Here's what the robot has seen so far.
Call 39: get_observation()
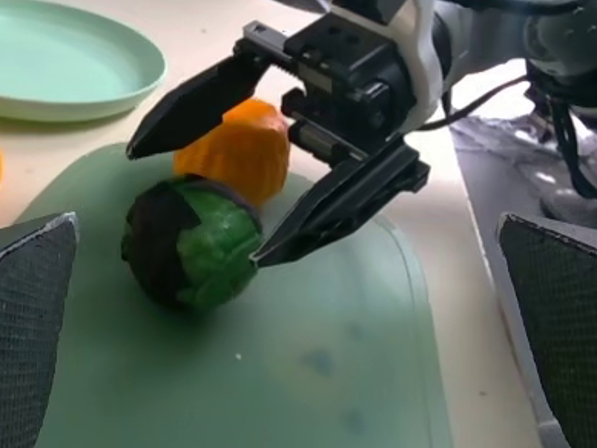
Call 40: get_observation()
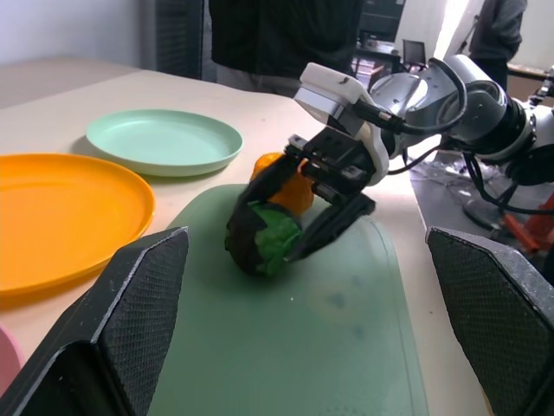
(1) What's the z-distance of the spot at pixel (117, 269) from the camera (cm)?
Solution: 6.9
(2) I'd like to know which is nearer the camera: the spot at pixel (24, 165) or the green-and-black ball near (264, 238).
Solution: green-and-black ball near (264, 238)
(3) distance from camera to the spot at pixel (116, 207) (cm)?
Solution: 31.6
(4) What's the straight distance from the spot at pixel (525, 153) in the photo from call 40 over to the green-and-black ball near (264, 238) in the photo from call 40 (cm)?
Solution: 30.4
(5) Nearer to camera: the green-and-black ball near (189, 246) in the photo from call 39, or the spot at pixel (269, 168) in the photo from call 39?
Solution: green-and-black ball near (189, 246) in the photo from call 39
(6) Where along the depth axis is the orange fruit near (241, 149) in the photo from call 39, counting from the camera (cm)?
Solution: 31.2
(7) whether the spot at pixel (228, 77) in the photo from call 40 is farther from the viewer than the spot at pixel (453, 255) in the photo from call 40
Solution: yes
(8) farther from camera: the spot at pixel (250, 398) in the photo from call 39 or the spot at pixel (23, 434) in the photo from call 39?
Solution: spot at pixel (250, 398) in the photo from call 39
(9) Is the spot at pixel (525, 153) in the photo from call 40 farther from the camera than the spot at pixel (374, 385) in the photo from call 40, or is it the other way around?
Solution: spot at pixel (525, 153) in the photo from call 40
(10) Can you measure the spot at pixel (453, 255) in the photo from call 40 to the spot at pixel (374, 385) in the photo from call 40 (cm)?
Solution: 15.5
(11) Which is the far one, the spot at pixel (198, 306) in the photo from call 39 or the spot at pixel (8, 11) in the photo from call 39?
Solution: spot at pixel (8, 11) in the photo from call 39
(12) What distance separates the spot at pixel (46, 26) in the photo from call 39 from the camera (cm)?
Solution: 47.9
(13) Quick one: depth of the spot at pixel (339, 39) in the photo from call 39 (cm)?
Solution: 24.4
